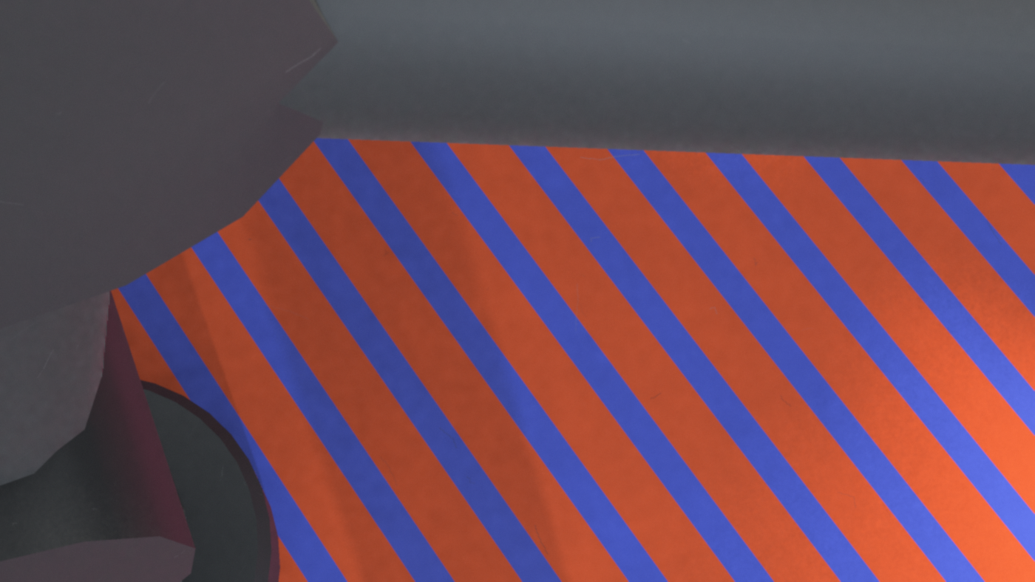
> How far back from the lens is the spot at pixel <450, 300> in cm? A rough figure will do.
Around 61 cm
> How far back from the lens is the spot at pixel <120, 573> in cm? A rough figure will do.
Around 38 cm
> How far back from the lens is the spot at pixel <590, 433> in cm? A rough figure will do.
Around 59 cm
